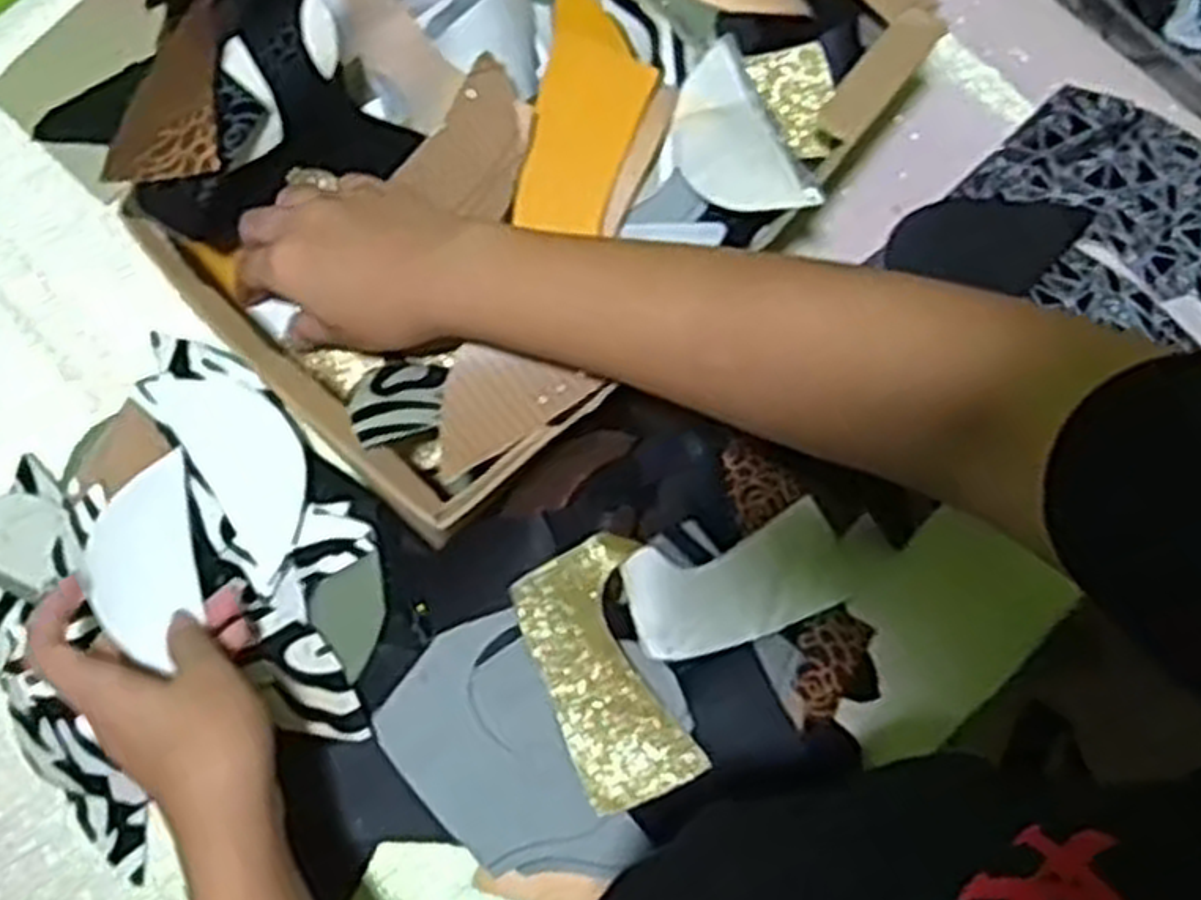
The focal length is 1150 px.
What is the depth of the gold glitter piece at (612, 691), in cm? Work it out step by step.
Endpoints: (567, 551), (649, 803)
True span ≈ 11.9 cm
Apparent span = √((649 - 567)² + (803 - 551)²) = 265 px
Depth = focal length · true span / apparent span = 1150 · 11.9 / 265 = 51.6 cm
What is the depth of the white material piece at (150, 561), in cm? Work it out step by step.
Endpoints: (138, 473), (165, 673)
True span ≈ 8.9 cm
Apparent span = √((165 - 138)² + (673 - 473)²) = 202 px
Depth = focal length · true span / apparent span = 1150 · 8.9 / 202 = 50.7 cm
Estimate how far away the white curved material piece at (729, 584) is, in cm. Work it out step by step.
Endpoints: (629, 615), (840, 551)
True span ≈ 10.3 cm
Apparent span = √((840 - 629)² + (615 - 551)²) = 220 px
Depth = focal length · true span / apparent span = 1150 · 10.3 / 220 = 53.8 cm
